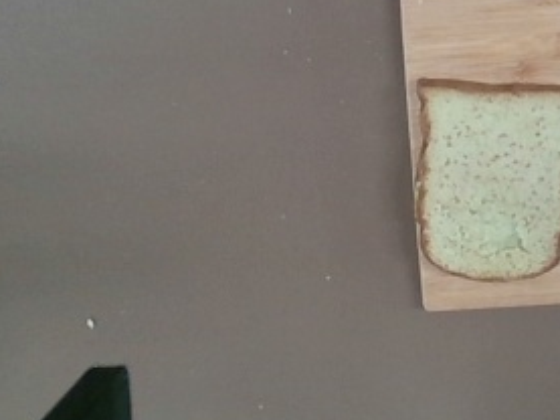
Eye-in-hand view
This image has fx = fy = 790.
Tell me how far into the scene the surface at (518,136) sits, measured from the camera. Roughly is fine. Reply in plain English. Relative to the camera, the surface at (518,136) sits at a depth of 53 cm.
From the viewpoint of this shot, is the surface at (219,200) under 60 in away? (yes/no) Yes.
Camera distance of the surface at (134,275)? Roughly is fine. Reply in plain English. The camera is separated from the surface at (134,275) by 63 cm.
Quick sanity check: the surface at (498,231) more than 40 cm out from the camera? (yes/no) Yes.
